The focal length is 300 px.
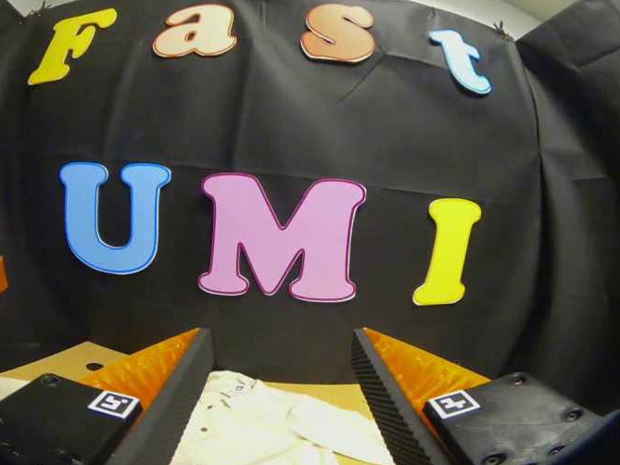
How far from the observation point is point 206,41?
638 mm

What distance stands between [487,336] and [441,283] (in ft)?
1.065

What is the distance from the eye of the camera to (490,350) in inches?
31.39

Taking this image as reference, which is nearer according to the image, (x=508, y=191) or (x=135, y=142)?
(x=135, y=142)

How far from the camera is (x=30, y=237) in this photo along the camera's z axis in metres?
0.578

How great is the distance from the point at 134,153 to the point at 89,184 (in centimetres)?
15.3

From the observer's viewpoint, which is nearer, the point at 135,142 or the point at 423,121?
the point at 135,142

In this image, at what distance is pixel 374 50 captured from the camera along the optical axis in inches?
27.79

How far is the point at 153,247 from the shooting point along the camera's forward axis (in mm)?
647

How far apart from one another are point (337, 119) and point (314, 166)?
0.500 ft

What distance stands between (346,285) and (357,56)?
71.4cm

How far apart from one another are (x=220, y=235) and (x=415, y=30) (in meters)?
0.954

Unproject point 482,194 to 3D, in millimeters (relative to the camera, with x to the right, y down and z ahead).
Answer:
(504, -108, 754)

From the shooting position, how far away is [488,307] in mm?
783

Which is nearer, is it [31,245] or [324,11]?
[31,245]

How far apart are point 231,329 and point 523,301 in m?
0.932

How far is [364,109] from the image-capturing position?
27.46 inches

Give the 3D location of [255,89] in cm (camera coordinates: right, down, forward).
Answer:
(-13.1, -40.5, 65.4)

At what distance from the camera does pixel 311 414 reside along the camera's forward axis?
0.558m

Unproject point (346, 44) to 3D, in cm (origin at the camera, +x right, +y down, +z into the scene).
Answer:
(12.2, -61.1, 70.0)

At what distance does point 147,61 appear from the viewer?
597mm
